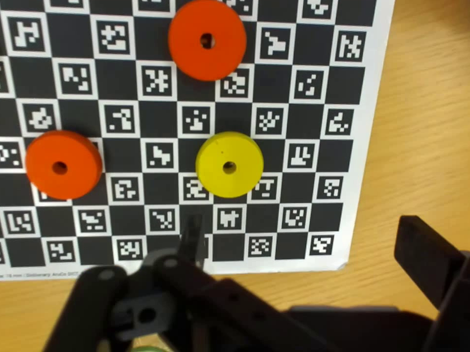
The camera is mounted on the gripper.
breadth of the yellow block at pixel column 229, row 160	3.7 cm.
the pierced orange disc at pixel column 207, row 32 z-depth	16.8 cm.
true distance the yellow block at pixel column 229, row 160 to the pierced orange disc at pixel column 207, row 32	6.5 cm.
